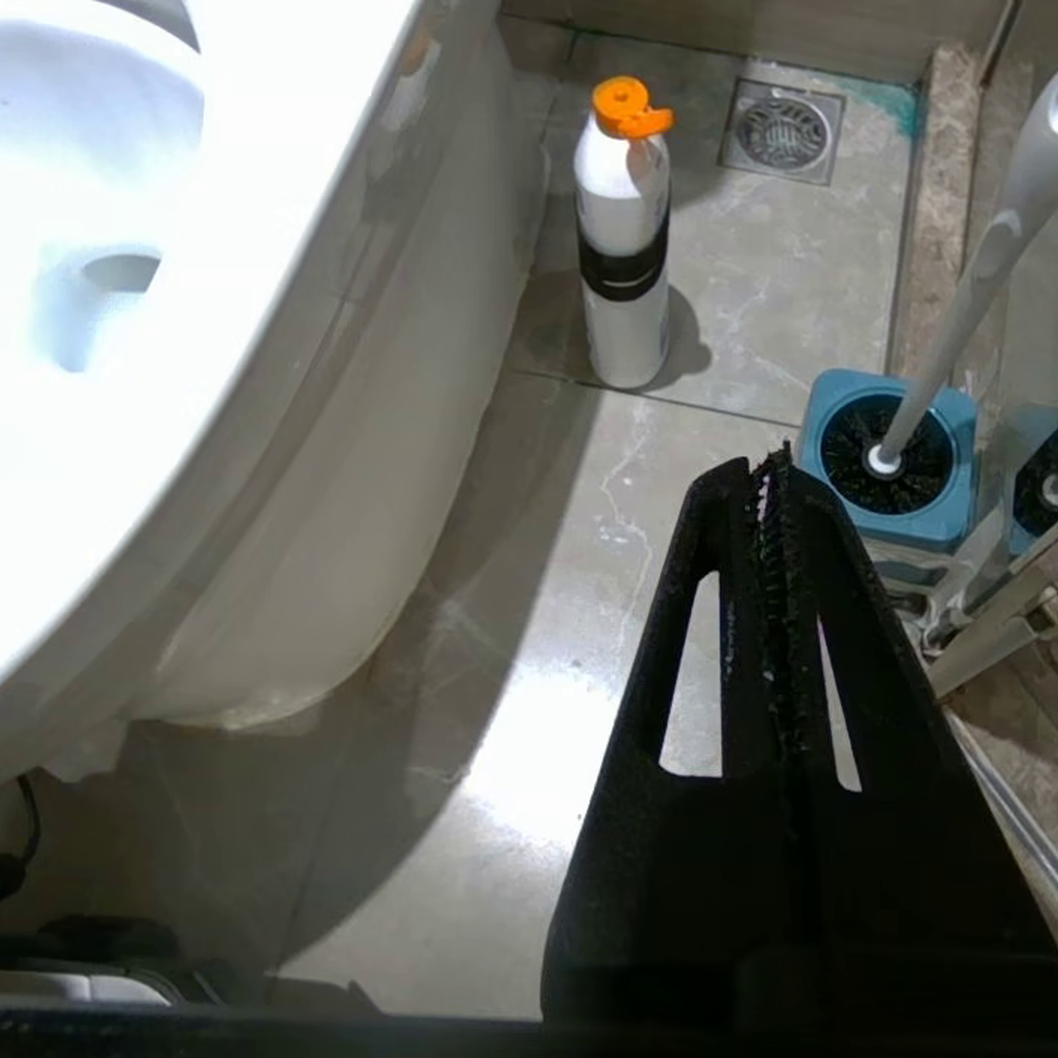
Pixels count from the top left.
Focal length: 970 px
- Compute the norm of the vector from the floor drain to the orange cap.
- Approx. 381 mm.
- width of the floor drain?
- Approx. 97 mm.
